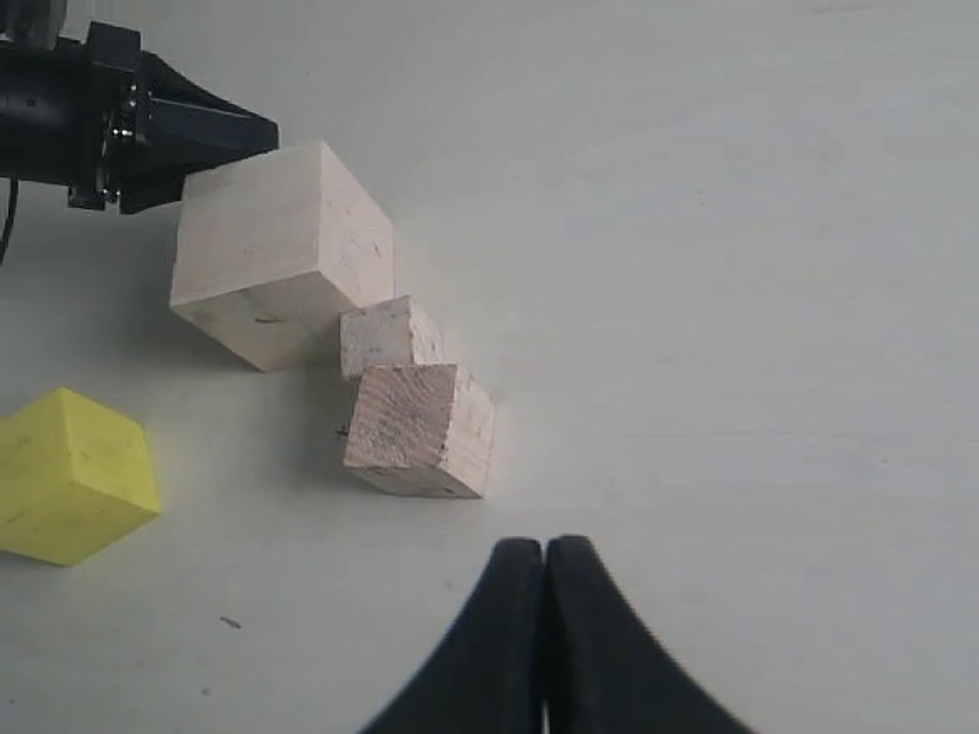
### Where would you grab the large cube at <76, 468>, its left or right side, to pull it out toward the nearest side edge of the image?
Left

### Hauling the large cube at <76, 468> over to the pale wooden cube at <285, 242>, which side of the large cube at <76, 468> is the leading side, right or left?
Right

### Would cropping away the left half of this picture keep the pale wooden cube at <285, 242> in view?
No

